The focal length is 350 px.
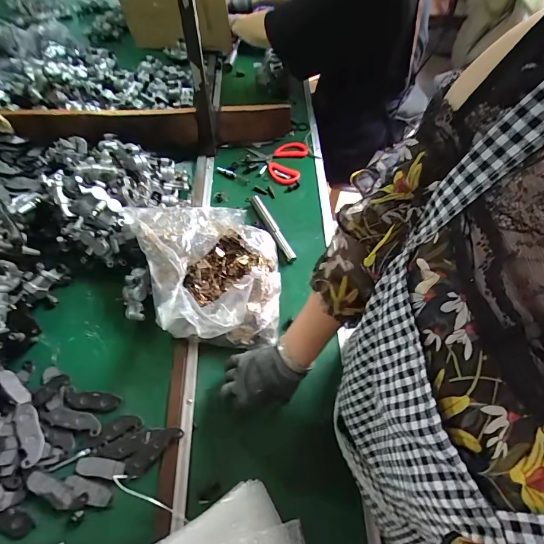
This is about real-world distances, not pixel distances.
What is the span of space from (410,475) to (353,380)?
10.6cm

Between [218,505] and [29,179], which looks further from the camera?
[29,179]

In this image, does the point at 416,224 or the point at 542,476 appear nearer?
the point at 542,476

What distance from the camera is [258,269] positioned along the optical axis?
2.029 ft

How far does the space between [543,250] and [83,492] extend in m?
0.603

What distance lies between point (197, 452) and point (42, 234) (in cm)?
55.8

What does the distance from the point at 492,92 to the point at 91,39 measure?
144.5 cm

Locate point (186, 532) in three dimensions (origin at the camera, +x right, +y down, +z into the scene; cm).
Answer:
(-10.1, 31.0, 41.9)

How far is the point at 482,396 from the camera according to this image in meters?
0.212

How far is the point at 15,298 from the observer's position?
0.614m

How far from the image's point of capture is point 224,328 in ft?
1.763

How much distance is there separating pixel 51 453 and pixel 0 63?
131.1cm

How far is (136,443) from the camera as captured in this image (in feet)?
1.737

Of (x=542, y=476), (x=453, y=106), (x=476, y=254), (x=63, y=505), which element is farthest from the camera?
(x=63, y=505)

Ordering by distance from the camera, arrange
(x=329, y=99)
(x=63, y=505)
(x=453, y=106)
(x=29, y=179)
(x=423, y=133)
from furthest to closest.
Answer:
(x=329, y=99)
(x=29, y=179)
(x=63, y=505)
(x=423, y=133)
(x=453, y=106)

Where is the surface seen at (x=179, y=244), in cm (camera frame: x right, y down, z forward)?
(-15.7, -4.7, 59.7)

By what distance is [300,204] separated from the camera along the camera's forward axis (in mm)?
792

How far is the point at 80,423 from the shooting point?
0.547 meters

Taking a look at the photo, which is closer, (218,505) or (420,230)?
(420,230)

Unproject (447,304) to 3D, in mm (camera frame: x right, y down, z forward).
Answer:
(118, 22, 236)

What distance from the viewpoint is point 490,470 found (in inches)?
7.50

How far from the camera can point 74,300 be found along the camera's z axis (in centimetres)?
68.1

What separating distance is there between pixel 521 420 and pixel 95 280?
71.8 centimetres
